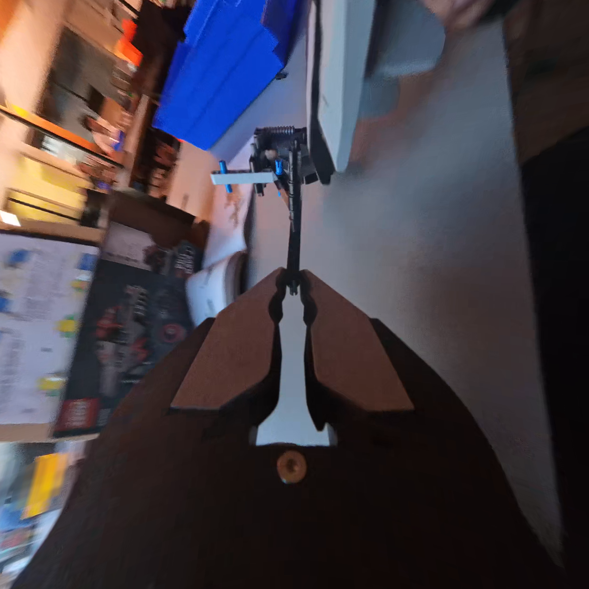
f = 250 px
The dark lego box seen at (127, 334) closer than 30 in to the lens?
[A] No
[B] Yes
B
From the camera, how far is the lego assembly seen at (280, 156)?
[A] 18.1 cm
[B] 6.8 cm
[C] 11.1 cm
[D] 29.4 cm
A
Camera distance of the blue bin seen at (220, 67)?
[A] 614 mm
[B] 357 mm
B
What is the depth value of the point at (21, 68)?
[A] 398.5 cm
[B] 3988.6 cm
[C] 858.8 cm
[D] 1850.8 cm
A
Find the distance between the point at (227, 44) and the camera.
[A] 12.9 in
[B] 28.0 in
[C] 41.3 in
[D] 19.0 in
A
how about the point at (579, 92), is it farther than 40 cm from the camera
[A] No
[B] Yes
B
